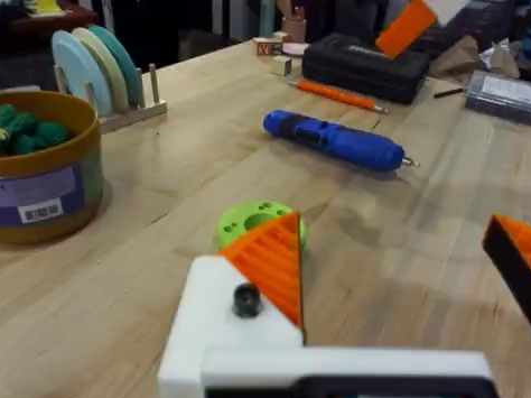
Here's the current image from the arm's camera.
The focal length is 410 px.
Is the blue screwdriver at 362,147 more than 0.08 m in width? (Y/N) N
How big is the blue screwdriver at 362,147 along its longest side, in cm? Around 22.5 cm long.
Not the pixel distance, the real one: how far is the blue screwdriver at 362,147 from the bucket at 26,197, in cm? Roughly 37.6 cm.
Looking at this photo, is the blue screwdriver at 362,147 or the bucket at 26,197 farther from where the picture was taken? My answer is the blue screwdriver.
